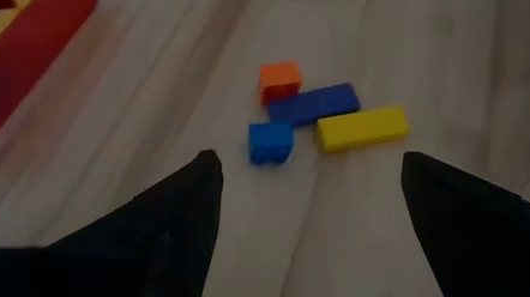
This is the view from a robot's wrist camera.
I need to center on the yellow bar at column 362, row 128. Shift left or right?
a. left
b. right
b
What is the fingertip distance to the orange cube at column 279, row 79?
a. 5 inches
b. 3 inches
c. 2 inches
d. 8 inches
d
Of the blue bar at column 312, row 103 and the small blue cube at column 270, row 139, which is nearer to your fingertips?
a. the blue bar
b. the small blue cube
b
